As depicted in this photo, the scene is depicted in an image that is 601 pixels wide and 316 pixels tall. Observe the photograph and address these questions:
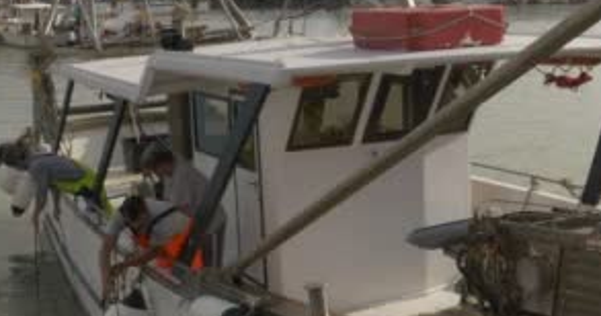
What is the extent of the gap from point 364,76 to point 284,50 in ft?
2.21

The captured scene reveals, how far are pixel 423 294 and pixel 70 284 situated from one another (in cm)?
572

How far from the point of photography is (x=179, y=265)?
22.9ft

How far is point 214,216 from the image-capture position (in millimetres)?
6842

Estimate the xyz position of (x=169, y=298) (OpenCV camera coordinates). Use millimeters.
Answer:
(-926, 1000, 7181)

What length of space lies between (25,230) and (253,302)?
1039cm

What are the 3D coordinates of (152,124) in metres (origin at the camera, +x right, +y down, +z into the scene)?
(-2.04, -0.47, 14.08)

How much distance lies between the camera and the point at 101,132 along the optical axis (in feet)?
47.9

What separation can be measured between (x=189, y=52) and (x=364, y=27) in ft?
4.15

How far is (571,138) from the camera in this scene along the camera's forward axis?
79.3 feet

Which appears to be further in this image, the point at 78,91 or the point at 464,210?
the point at 78,91

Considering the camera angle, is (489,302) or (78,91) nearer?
(489,302)

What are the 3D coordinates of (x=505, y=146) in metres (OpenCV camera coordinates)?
(4.85, -0.27, 23.14)

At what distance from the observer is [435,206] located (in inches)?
294

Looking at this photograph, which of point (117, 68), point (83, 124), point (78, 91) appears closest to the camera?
point (117, 68)

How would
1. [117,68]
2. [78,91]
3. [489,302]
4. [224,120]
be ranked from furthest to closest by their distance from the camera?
[78,91], [117,68], [224,120], [489,302]

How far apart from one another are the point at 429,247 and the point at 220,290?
1501mm

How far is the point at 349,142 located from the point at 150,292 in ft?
6.15

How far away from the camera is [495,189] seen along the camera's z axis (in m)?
8.81

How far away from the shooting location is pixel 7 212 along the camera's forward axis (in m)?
17.3

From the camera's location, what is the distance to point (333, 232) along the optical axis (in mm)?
7078

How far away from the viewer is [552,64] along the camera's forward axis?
737 centimetres

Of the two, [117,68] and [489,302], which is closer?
[489,302]
